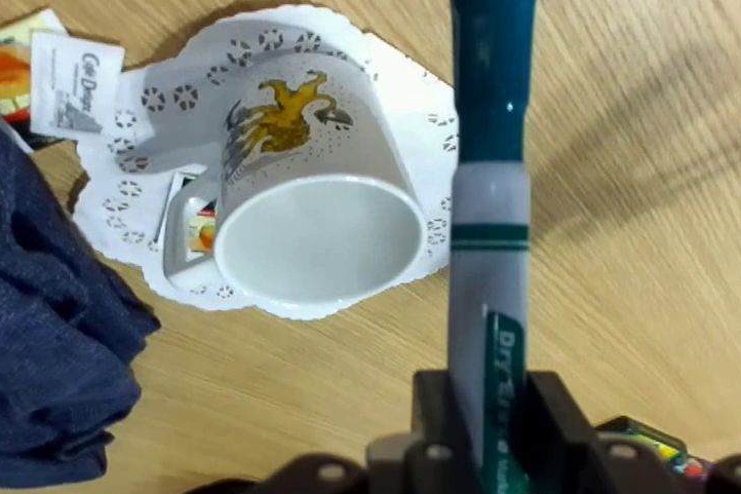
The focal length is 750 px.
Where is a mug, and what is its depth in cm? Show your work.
Pixel: (316, 210)
Edges: (294, 53), (294, 305)
Apparent size = 305 − 53 = 252 px
Actual size ≈ 11.6 cm
Depth = focal length × actual size / apparent size = 750 × 11.6 / 252 = 34.5 cm
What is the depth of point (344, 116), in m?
0.320
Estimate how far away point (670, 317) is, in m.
0.620
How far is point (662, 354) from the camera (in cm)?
68.0
